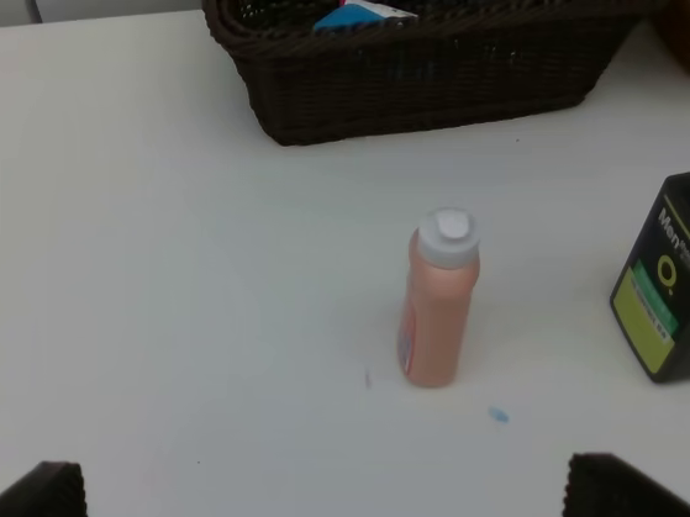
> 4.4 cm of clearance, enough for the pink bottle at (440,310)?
yes
